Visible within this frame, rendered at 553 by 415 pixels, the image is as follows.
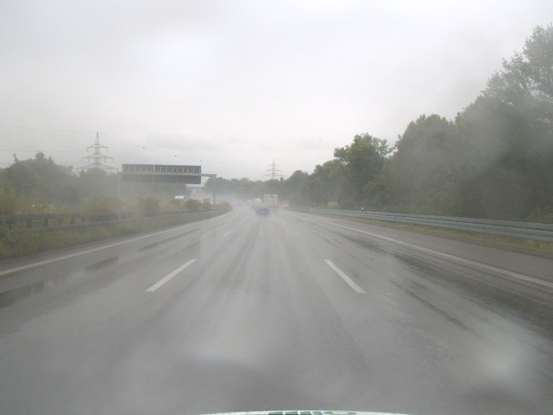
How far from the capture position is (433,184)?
67335mm

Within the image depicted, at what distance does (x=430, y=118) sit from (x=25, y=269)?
239 ft

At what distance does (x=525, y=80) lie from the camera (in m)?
35.9

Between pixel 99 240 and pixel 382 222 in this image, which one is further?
pixel 382 222

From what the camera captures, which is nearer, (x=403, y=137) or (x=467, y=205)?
(x=467, y=205)

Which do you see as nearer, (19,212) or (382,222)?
(19,212)

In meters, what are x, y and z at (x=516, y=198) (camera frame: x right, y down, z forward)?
(15.70, -0.58, 36.31)

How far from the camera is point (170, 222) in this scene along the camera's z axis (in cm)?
4100

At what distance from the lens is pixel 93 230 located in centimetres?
2276

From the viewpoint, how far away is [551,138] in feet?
113

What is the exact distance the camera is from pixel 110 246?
21069 millimetres

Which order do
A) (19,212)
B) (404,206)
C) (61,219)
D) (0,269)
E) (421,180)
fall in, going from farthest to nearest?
(421,180)
(404,206)
(61,219)
(19,212)
(0,269)

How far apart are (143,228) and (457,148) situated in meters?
32.4

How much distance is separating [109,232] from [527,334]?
20842 millimetres

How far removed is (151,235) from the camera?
28552 millimetres

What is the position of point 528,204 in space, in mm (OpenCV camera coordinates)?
(16764, -200, 36964)

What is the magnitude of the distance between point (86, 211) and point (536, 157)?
93.4ft

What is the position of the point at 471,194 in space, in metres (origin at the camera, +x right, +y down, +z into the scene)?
(12.94, -0.84, 36.83)

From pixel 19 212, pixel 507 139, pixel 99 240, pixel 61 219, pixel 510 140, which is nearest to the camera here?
pixel 19 212

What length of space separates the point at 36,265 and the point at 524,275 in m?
11.8

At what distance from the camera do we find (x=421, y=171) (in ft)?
248

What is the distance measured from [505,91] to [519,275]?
85.9 ft

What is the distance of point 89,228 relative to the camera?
23.0 metres
